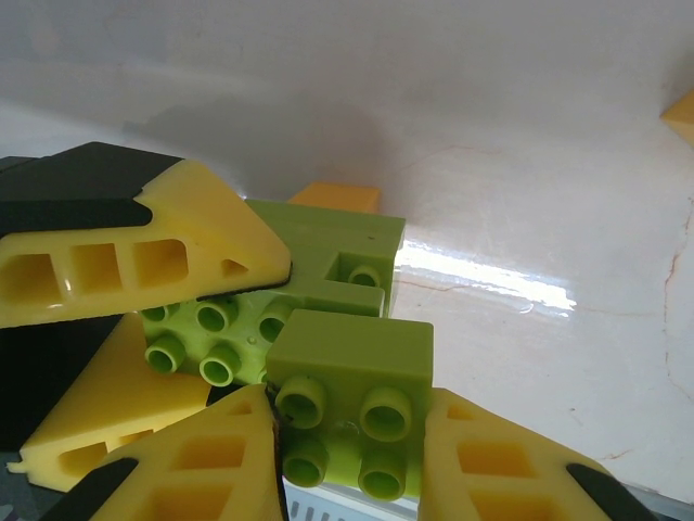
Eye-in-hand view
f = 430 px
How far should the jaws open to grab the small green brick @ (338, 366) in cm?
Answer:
Probably around 2.9 centimetres.
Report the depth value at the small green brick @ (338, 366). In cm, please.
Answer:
Close to 8.0 centimetres.
